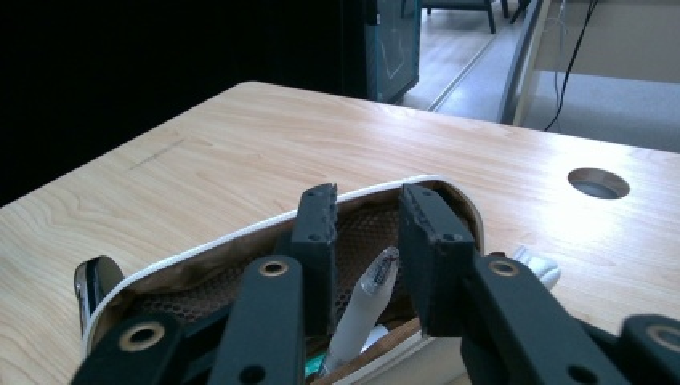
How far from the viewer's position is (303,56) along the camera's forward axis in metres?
1.374

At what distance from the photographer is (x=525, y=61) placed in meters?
1.439

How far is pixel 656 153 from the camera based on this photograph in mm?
357

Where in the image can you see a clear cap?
[361,313]

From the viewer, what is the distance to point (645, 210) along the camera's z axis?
0.971 ft

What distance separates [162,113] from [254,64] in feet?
1.439

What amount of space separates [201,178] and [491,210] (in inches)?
12.11

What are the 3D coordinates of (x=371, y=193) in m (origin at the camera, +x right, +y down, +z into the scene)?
(0.016, 0.000, 0.167)

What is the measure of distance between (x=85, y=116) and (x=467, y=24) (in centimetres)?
298.9

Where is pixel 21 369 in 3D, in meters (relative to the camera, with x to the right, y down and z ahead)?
(-0.216, 0.120, 0.237)

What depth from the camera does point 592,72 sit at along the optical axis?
1.241m

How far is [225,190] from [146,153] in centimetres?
16.2

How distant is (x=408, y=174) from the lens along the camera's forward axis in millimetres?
369

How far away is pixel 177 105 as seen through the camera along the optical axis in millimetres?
1138

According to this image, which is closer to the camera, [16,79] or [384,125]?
[384,125]

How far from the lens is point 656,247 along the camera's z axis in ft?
0.871

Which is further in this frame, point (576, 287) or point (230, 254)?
point (576, 287)
